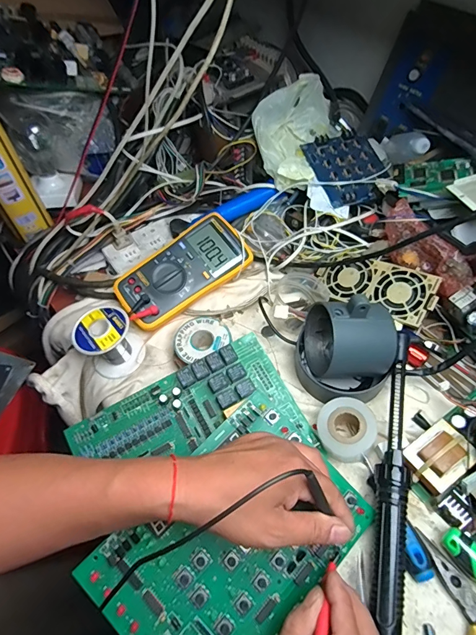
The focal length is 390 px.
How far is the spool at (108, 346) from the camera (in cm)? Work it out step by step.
Opposite edges: (84, 313), (136, 369)
True span ~ 9.1 cm
Span in the image = sqrt((136 - 84)**2 + (369 - 313)**2) = 76 px
Depth = focal length * true span / span in the image = 390 * 9.1 / 76 = 46.7 cm
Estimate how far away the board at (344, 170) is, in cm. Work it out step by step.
Opposite edges: (325, 136), (363, 204)
True span ~ 11.4 cm
Span in the image = sqrt((363 - 325)**2 + (204 - 136)**2) = 78 px
Depth = focal length * true span / span in the image = 390 * 11.4 / 78 = 57.0 cm
